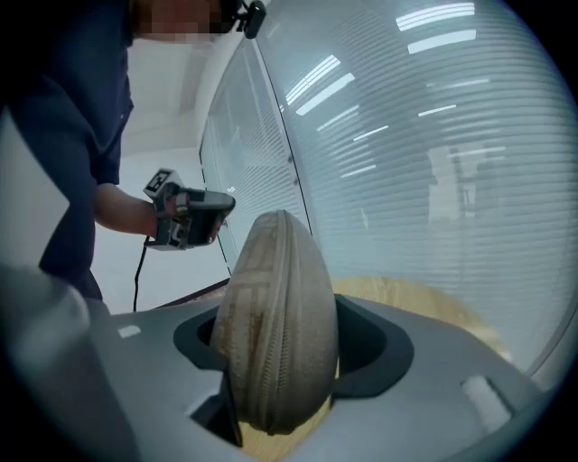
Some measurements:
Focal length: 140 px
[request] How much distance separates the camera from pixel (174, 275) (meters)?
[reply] Approximately 1.784 meters.
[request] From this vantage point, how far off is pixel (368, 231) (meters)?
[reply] About 0.385 meters.
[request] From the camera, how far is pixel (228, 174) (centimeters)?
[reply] 121.1 centimeters from the camera.
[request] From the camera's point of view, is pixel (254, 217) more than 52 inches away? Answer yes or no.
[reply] No
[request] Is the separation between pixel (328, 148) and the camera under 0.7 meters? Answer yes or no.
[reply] Yes
